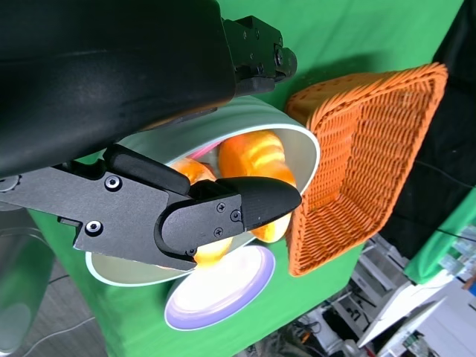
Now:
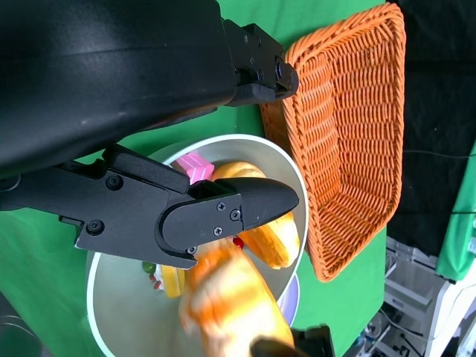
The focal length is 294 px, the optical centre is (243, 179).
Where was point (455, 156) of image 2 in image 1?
[461, 182]
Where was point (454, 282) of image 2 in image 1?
[415, 284]
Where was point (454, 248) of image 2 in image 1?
[426, 258]
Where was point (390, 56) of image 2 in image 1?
[421, 106]
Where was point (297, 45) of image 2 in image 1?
[329, 103]
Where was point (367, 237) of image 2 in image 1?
[343, 248]
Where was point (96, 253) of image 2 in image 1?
hidden
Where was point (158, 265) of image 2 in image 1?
hidden
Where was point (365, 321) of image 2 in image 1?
[324, 297]
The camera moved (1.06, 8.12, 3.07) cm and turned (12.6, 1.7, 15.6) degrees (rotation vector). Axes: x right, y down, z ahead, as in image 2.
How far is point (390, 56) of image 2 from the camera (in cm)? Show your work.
Match in image 1: (421, 106)
Lens distortion: small
Without the rotation = (421, 106) rotated by (-12.6, -1.7, -15.6) degrees = (386, 131)
Shift in y = 131 - 56 = 75 px
Pixels from centre = 131 - 179 = -48 px
Depth = (focal length × move down - pixels from centre × move ahead) / shift = (294 × 8.12 - (-48) × 3.07) / 75 = (2387.28 - (-147.36)) / 75 = 2534.64 / 75 = 33.8 cm
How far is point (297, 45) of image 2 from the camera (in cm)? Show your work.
Match in image 1: (329, 103)
Lens distortion: small
Without the rotation = (329, 103) rotated by (-12.6, -1.7, -15.6) degrees = (303, 151)
Shift in y = 151 - 45 = 106 px
Pixels from centre = 151 - 179 = -28 px
Depth = (focal length × move down - pixels from centre × move ahead) / shift = (294 × 8.12 - (-28) × 3.07) / 106 = (2387.28 - (-85.96)) / 106 = 2473.24 / 106 = 23.3 cm
